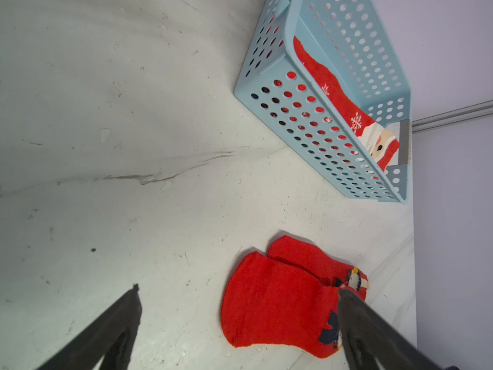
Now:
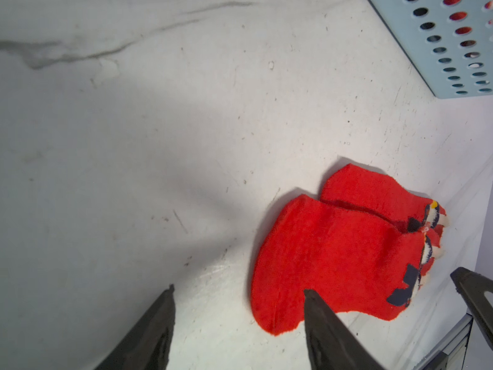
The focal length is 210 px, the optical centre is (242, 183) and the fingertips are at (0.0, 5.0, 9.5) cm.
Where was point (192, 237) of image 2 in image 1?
[192, 268]
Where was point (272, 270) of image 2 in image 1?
[235, 298]
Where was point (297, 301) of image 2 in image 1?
[251, 324]
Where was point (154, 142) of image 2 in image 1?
[180, 216]
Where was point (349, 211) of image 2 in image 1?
[284, 265]
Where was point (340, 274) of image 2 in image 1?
[281, 310]
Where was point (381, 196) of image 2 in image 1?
[309, 258]
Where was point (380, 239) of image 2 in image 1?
[310, 288]
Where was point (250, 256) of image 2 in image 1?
[223, 287]
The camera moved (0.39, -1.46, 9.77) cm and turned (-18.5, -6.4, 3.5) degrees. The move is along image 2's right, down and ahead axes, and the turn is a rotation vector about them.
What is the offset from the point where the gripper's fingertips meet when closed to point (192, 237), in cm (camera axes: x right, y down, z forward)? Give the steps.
Same point in image 1: (192, 268)
Lens distortion: small, but non-square pixels can throw off triangulation
Estimated depth ≈ 9.9 cm
Right of the camera = (x - centre x) × depth / focal length = (192 - 242) × 9.9 / 210 = -2.4 cm
Down from the camera = (y - centre y) × depth / focal length = (237 - 183) × 9.9 / 210 = 2.5 cm
Offset = (right, down, depth) - fingertips = (-2.4, 2.5, 9.9) - (0.0, 5.0, 9.5) = (-2.4, -2.5, 0.4) cm
Between the fingers? no
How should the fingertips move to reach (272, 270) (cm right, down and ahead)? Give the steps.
Same point in image 1: (235, 298)
Lens distortion: small, but non-square pixels can throw off triangulation
Estimated depth ≈ 12.4 cm
Right of the camera ≈ 1.8 cm
Down from the camera ≈ 4.8 cm
Offset = (right, down, depth) - fingertips = (1.8, 4.8, 12.4) - (0.0, 5.0, 9.5) = (1.8, -0.2, 2.9) cm
Between the fingers? no
